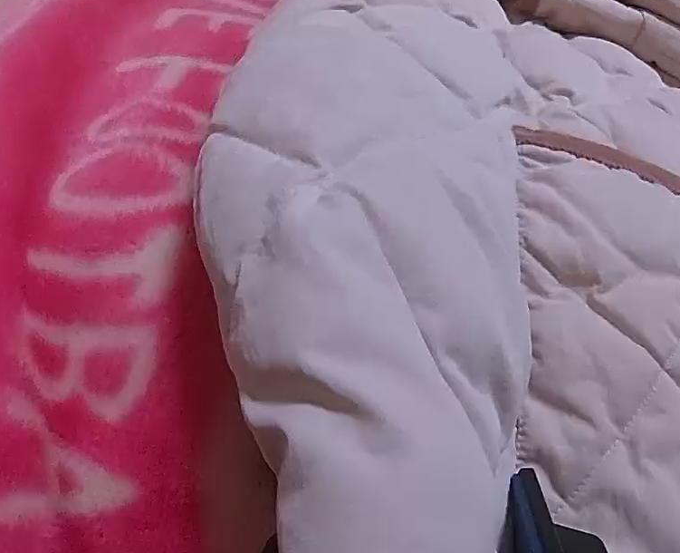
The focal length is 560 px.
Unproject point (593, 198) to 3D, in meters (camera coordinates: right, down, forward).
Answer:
(0.074, -0.025, 0.152)

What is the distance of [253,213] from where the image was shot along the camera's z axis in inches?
4.63

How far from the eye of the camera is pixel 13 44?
17.9cm

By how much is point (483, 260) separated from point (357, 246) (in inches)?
1.11

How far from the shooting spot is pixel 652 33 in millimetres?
273

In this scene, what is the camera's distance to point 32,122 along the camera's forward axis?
16.3 cm

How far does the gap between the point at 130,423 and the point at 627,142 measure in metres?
0.191

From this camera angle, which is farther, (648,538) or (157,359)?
(157,359)

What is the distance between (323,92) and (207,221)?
5.0 centimetres

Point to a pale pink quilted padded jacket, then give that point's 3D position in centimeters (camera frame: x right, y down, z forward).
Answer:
[660, 284], at (8.9, 0.0, 13.7)

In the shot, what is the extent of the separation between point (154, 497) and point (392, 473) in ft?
0.209

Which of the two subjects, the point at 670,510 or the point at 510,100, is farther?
the point at 510,100

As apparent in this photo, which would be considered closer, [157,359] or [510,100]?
[157,359]

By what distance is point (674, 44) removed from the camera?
10.78 inches

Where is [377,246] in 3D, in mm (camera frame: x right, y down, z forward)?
(7, -6, 106)

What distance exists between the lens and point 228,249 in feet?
0.375

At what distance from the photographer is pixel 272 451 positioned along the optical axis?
8.9 cm

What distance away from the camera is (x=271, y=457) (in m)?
0.090
